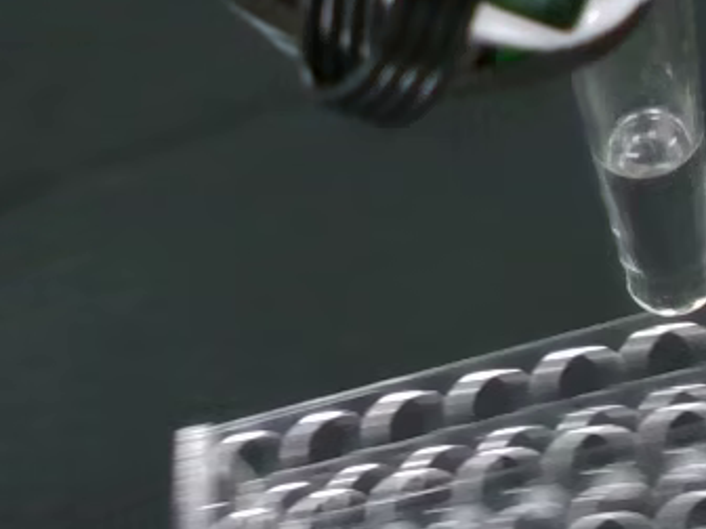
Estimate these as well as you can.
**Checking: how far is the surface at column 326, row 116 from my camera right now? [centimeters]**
52.7

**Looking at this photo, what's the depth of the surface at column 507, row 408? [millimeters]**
403

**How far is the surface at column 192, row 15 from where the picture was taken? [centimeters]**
59.4

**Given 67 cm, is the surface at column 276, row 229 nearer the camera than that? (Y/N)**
Y

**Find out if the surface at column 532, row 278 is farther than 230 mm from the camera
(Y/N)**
Y

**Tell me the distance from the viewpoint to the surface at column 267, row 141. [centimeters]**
53.0

